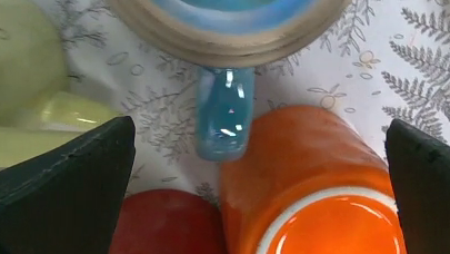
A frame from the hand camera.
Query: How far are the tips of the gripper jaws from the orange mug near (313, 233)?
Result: 0.053 m
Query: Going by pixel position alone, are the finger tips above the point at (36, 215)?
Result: yes
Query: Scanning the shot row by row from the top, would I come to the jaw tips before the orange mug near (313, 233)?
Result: yes
